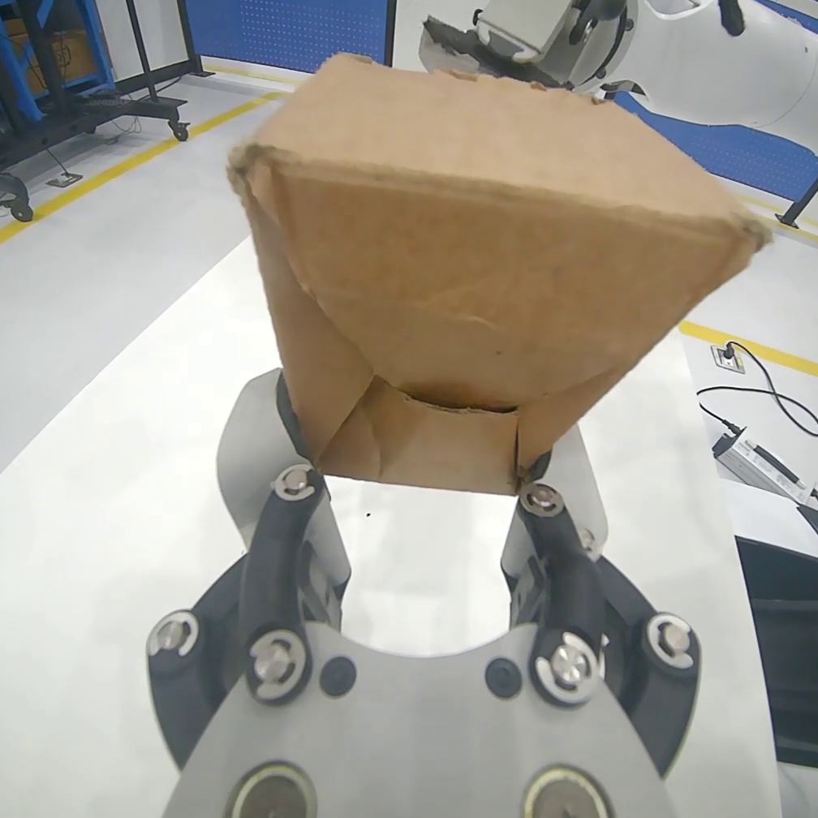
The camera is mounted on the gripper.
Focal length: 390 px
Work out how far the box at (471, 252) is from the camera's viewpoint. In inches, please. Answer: approximately 2.4 inches
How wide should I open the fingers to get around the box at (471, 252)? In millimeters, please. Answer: approximately 102 millimeters
